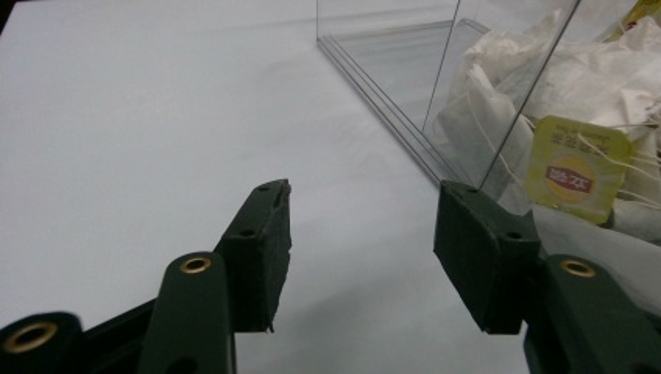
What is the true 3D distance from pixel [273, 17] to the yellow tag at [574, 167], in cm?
27.4 centimetres.
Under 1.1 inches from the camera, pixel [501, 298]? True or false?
False.
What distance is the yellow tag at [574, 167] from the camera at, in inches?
4.2 inches.
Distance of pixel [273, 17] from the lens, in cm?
30.1 centimetres.
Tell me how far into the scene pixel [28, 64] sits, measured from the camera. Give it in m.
0.230 metres.
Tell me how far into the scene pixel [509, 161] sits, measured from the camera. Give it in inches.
5.1 inches.
